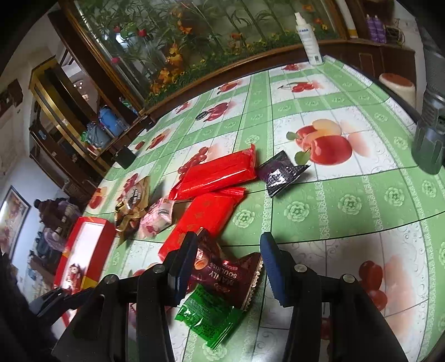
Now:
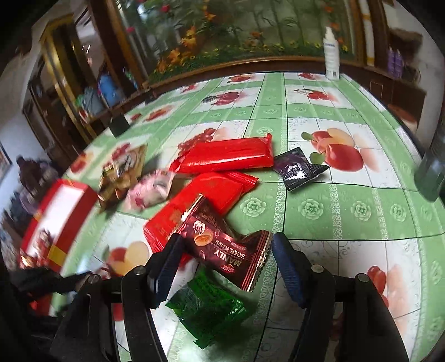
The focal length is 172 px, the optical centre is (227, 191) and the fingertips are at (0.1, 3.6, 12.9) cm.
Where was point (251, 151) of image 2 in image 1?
[235, 167]
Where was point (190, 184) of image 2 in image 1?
[190, 206]
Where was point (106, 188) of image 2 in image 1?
[121, 221]
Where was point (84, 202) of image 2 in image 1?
[105, 235]
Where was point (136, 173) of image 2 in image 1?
[143, 204]
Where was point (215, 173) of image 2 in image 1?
[208, 193]
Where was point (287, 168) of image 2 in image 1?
[268, 175]
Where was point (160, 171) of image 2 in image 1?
[162, 199]
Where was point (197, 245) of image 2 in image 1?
[196, 269]
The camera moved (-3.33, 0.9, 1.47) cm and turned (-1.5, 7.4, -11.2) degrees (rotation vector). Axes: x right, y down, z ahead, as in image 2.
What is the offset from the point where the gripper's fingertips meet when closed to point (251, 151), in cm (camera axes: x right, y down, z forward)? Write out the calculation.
Same point in image 1: (235, 167)
Lens distortion: small
Corrected for the turn = (235, 167) rotated by (1.5, -7.4, 11.2) degrees = (218, 162)
Shift in x = 218 - 251 = -33 px
Pixels from centre = 218 - 227 = -9 px
Depth = (focal length * move right - pixels from centre * move ahead) / shift = (172 * (-3.33) - (-9) * 1.47) / (-33) = (-572.76 - (-13.23)) / (-33) = -559.53 / (-33) = 17.0 cm
Right of the camera ~ 2.5 cm
Down from the camera ~ -4.1 cm
From the fingertips = (right, down, depth) - fingertips = (2.5, -4.1, 17.0) - (0.1, 3.6, 12.9) = (2.4, -7.7, 4.1) cm
If I closed now, would that point be between the fingertips? no
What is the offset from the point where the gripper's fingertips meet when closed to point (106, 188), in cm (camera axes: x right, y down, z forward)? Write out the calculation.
Same point in image 1: (121, 221)
Lens distortion: too large to triangulate
Estimated depth ~ 18.6 cm
Right of the camera ~ -16.0 cm
Down from the camera ~ -0.4 cm
From the fingertips = (right, down, depth) - fingertips = (-16.0, -0.4, 18.6) - (0.1, 3.6, 12.9) = (-16.1, -4.0, 5.7) cm
If I closed now, would that point be between the fingertips? no
